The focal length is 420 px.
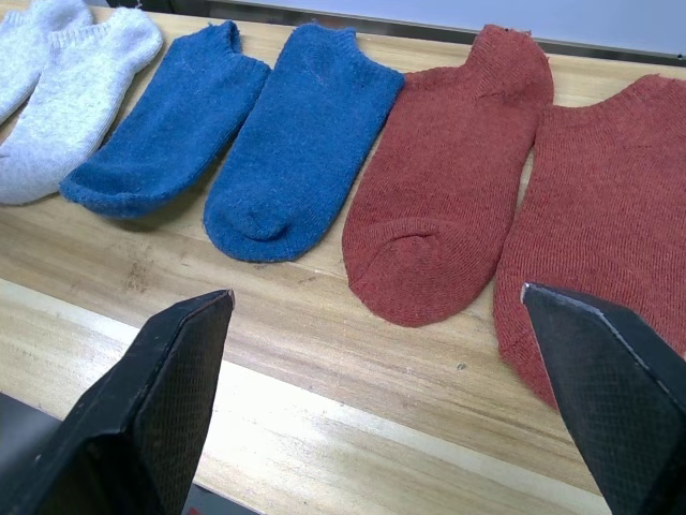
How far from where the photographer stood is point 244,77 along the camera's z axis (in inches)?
10.79

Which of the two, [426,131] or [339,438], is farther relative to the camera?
[426,131]

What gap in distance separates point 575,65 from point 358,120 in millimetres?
134

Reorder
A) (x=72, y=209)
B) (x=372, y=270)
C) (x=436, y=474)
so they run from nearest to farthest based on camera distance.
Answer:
(x=436, y=474) < (x=372, y=270) < (x=72, y=209)

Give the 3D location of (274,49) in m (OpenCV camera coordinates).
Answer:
(-0.049, -0.145, 0.295)

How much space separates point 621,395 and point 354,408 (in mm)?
126

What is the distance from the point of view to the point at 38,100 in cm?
30.3

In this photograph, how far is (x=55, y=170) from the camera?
263 mm

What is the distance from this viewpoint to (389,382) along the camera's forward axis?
18.2 cm

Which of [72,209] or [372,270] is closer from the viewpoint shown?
[372,270]

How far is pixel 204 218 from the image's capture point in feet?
0.752

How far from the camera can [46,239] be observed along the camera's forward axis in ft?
0.827

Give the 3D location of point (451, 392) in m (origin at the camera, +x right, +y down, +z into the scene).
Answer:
(0.045, 0.057, 0.176)

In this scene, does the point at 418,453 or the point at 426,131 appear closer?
the point at 418,453

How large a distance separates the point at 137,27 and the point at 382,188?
9.64 inches

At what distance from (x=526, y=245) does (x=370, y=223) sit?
0.244 ft

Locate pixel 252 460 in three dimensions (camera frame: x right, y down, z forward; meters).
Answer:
(-0.039, 0.087, 0.177)

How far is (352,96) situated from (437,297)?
0.454ft

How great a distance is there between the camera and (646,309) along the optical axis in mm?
170

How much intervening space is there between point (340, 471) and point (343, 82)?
216 millimetres

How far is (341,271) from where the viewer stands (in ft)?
0.680

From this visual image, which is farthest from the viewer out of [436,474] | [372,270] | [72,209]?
[72,209]

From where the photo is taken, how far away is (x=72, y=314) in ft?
0.744
